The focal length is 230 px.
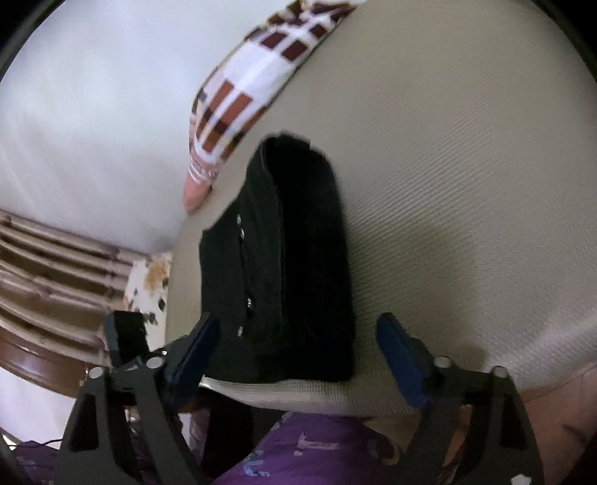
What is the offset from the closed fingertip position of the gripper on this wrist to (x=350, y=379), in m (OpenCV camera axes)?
(0.036, 0.054, 0.016)

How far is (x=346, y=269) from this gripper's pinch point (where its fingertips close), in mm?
58

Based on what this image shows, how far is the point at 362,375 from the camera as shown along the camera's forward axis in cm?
14.1

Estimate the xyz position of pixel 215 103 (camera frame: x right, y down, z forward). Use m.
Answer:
(-0.188, -0.338, 0.410)

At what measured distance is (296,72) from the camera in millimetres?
362

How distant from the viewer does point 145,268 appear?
950 mm

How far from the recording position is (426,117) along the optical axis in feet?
0.47

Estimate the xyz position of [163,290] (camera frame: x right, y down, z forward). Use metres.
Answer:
(-0.575, 0.154, 0.852)

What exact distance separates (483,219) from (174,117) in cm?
79.9

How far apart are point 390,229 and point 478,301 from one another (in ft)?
0.26

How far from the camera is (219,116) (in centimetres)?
41.2

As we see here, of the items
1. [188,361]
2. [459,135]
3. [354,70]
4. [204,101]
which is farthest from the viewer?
[204,101]

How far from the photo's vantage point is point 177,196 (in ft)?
2.94

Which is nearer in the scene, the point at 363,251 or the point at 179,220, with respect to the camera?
the point at 363,251

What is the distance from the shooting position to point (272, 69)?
33.9 centimetres

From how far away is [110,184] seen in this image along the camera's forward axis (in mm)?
731

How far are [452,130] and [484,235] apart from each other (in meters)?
0.08

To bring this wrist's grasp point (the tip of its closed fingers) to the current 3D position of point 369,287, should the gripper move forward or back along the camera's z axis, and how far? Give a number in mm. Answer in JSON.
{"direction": "forward", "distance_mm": 29}

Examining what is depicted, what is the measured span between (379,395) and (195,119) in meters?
0.74

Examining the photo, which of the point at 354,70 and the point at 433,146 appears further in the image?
the point at 354,70

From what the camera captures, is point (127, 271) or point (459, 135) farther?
point (127, 271)

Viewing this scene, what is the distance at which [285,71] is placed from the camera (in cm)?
34.4

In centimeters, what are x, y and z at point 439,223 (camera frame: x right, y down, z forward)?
(9.0, -2.0, 12.6)

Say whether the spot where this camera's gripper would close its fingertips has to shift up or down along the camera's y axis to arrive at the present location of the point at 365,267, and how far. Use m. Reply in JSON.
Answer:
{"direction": "up", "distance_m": 0.027}

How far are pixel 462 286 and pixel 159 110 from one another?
822 millimetres

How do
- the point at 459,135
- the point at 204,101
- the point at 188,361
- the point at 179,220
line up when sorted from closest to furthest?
the point at 188,361 → the point at 459,135 → the point at 204,101 → the point at 179,220

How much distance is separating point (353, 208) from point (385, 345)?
0.403ft
